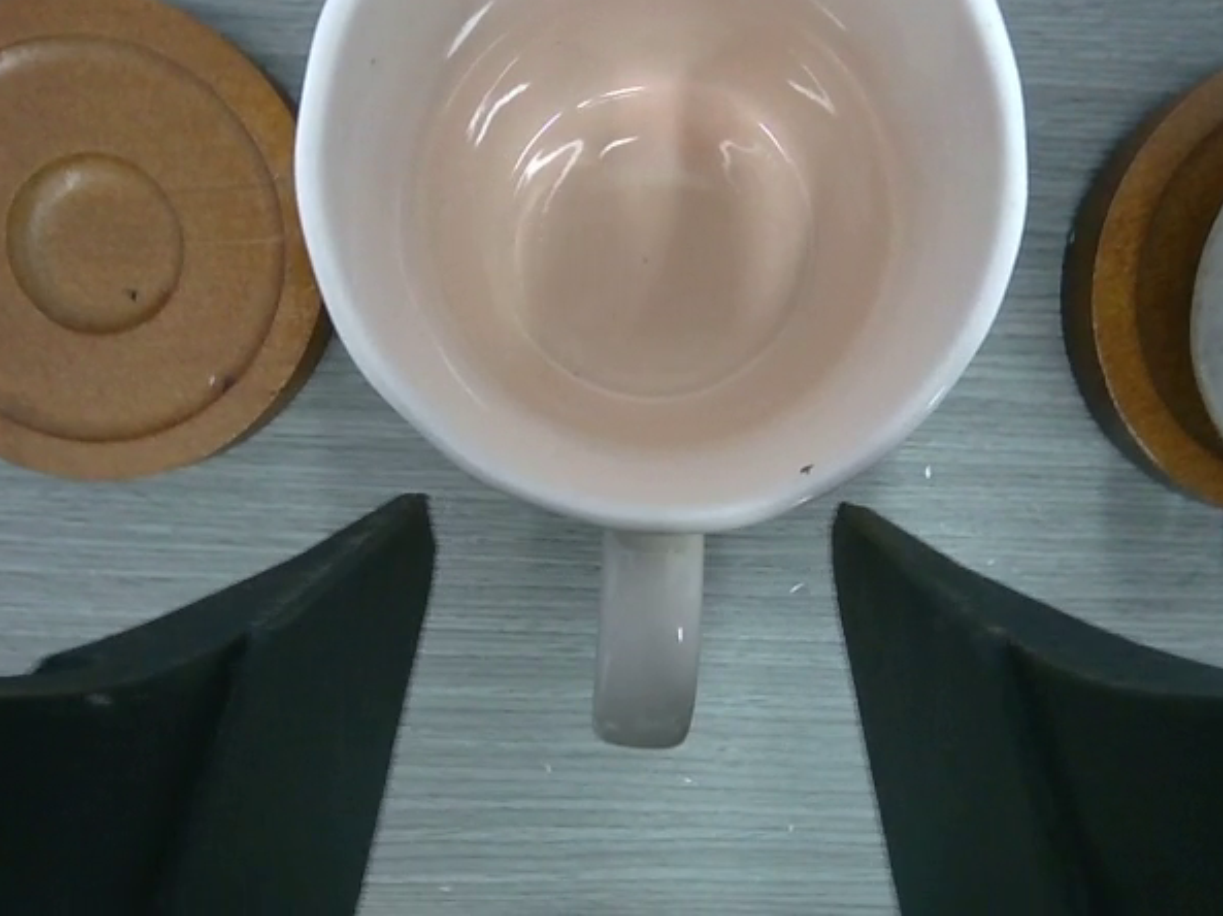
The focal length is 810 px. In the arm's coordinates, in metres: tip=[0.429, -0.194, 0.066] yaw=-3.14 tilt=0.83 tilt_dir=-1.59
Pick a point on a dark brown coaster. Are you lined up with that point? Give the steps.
Dark brown coaster: at (153, 318)
Going straight down, the gripper lands at: (626, 483)
Error right in the image: about -0.109 m
Error up in the image: about 0.038 m
Image right, in the arm's axes = (cos(yaw), sin(yaw)) = (cos(-3.14), sin(-3.14)) = (-1.000, -0.002)
Image up, in the arm's axes = (-sin(yaw), cos(yaw)) = (0.002, -1.000)
Move = error right * image right + error up * image up = -0.109 * (-1.000, -0.002) + 0.038 * (0.002, -1.000) = (0.109, -0.038) m
Goal = tip + move = (0.429, -0.194) + (0.109, -0.038) = (0.538, -0.232) m
Length of the move = sqrt(0.109^2 + (-0.038)^2) = 0.115 m
Lined up (within 0.02 m)? 0.115 >= 0.02, so no
